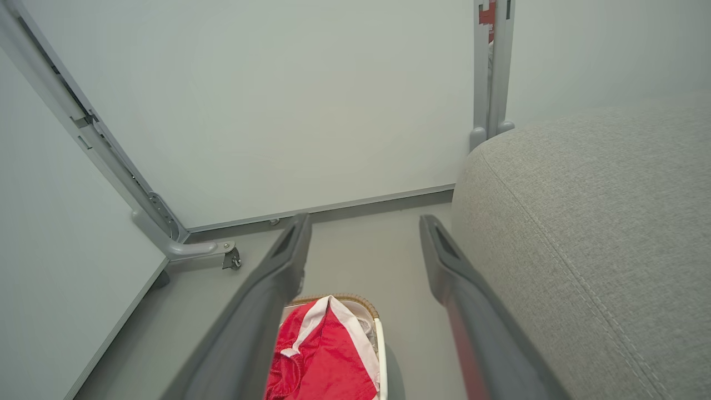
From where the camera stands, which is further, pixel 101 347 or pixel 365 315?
pixel 101 347

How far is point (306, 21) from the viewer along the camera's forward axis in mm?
603

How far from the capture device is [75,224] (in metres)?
0.627

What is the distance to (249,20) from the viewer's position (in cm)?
60.3

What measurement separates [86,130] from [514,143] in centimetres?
101.0

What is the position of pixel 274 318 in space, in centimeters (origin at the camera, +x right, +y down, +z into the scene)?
(-2.4, 2.9, 8.0)

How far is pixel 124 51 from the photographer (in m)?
0.639

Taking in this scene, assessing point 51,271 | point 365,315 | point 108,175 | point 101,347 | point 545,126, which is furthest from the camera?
point 108,175

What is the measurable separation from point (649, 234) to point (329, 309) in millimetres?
440

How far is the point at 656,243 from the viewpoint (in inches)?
8.45

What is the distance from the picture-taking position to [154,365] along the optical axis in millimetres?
676

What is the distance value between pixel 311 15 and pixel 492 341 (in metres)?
0.728

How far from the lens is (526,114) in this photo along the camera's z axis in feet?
2.316

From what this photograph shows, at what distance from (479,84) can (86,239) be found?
1.036 m

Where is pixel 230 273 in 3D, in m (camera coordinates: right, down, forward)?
(-0.407, 0.174, 0.890)

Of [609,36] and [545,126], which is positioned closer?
[545,126]

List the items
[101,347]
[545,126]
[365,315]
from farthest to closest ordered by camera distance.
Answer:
[101,347], [365,315], [545,126]

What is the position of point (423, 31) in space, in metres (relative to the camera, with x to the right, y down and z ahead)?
(0.153, -0.422, 0.605)

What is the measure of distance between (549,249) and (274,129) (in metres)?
0.698

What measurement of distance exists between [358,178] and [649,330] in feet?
2.351

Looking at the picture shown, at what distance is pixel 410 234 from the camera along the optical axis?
0.830 metres

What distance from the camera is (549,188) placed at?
31.3 cm

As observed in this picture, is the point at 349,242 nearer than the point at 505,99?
No
